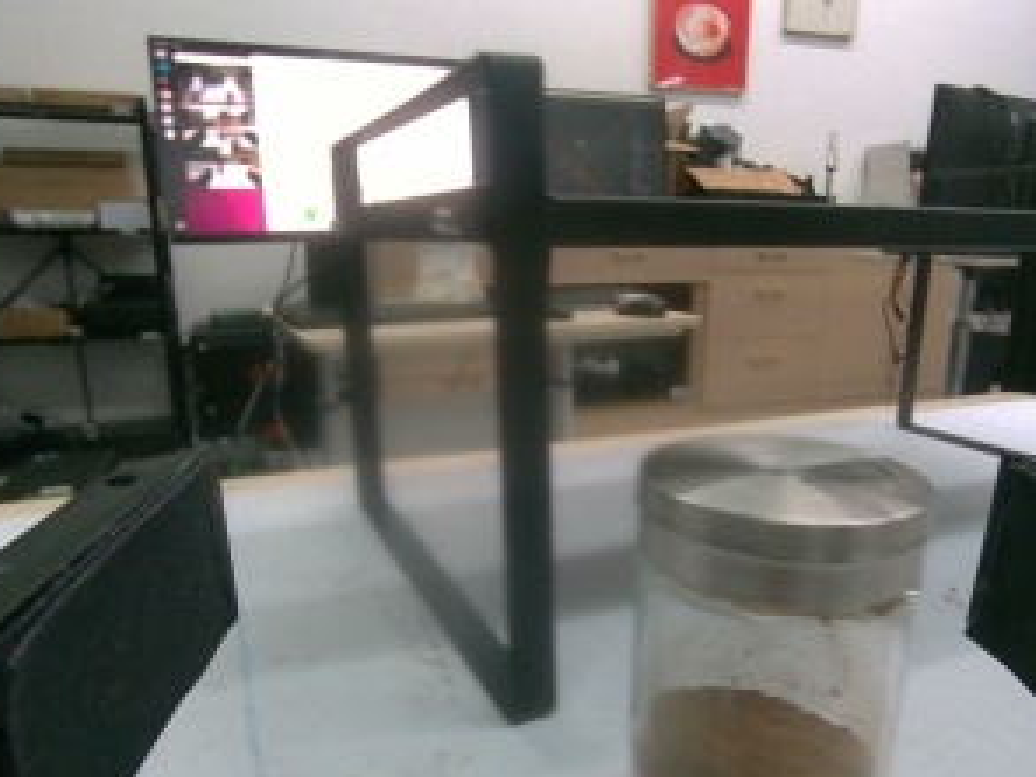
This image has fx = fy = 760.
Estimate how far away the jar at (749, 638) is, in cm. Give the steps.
Actual size ≈ 4.5 cm
Edge pixels: (636, 634), (909, 644)
Size in the image = sqrt((909 - 636)^2 + (644 - 634)^2) = 273 px
Distance = focal length * actual size / size in the image = 760 * 4.5 / 273 = 12.5 cm
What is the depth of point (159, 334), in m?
2.614
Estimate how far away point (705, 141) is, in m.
3.074
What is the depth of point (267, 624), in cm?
28.4
